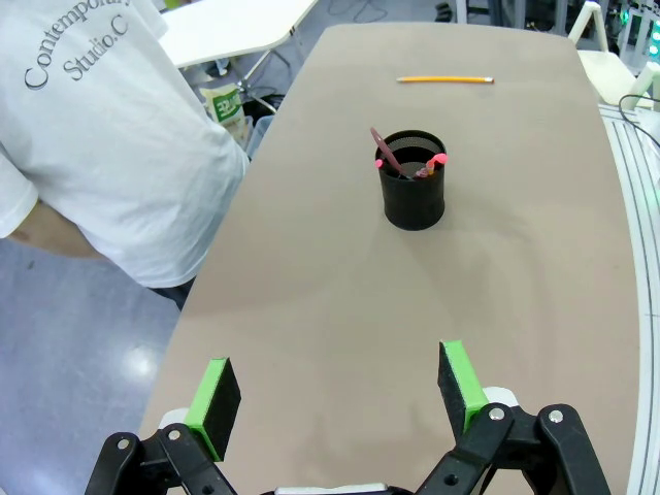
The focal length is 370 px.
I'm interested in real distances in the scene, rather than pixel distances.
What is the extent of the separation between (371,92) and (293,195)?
261 millimetres

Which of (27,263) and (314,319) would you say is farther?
(27,263)

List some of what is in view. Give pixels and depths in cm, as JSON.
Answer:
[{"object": "holder", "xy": [413, 182], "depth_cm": 39.8}]

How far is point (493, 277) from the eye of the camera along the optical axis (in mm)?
424

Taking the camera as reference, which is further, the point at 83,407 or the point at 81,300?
the point at 81,300

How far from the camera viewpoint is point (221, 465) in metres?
0.383

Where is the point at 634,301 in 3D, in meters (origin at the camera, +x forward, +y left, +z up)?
(0.359, -0.378, -0.057)

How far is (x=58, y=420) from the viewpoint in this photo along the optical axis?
1492 millimetres

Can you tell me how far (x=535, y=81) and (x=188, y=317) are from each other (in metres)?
0.717

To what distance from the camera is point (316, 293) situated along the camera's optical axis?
469 mm

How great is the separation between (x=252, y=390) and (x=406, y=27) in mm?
809

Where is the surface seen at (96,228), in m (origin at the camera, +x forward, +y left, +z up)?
(0.530, 0.388, 0.045)

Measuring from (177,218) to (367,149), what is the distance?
0.335 meters

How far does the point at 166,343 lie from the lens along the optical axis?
5.167 ft

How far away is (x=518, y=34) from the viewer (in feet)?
2.179

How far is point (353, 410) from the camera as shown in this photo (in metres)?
0.386

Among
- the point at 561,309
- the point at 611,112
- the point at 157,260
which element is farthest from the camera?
the point at 611,112

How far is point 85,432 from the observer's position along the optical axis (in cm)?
143.1
